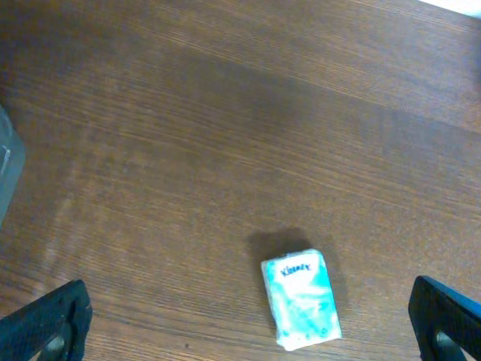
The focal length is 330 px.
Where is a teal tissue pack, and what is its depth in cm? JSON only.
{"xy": [295, 272], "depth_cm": 28.0}
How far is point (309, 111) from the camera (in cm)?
34.2
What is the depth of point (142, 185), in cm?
30.6
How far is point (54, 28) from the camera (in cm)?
32.6
